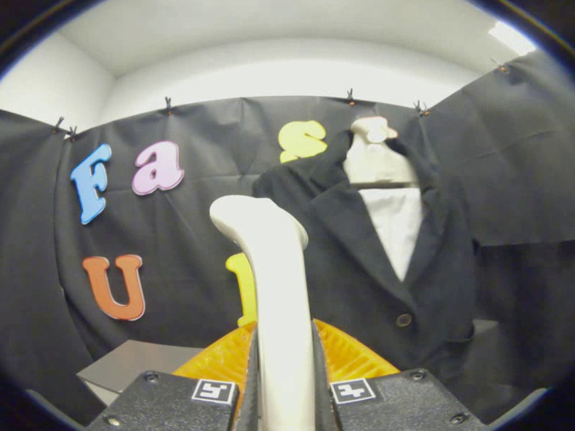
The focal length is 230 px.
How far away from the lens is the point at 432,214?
30.9 cm

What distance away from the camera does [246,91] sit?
852 millimetres

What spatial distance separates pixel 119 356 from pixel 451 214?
854 mm

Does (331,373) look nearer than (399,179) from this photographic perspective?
Yes

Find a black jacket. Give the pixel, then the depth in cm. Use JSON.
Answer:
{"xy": [352, 270], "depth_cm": 28.7}

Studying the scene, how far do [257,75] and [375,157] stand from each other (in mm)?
887

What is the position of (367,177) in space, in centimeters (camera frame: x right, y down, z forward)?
(12.8, -7.2, 35.0)

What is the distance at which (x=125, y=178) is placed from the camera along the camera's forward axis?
67.2 centimetres

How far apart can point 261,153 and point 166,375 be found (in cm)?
81.4

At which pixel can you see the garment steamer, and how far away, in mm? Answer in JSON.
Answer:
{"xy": [275, 284], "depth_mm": 119}

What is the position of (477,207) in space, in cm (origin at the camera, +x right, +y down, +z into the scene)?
(72.8, -5.1, 64.7)

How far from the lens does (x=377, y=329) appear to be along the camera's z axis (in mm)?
262

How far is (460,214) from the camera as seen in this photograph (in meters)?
0.320

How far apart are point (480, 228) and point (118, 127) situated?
59.33 inches

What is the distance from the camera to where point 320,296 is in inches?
10.89

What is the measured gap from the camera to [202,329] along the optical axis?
660 millimetres

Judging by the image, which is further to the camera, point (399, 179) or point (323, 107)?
point (323, 107)

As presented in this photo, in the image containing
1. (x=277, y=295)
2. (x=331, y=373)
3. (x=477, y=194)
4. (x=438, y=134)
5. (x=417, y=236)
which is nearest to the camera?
(x=331, y=373)

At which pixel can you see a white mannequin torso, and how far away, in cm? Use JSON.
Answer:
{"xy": [379, 160], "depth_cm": 36.4}

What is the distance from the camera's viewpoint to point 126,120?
690 mm
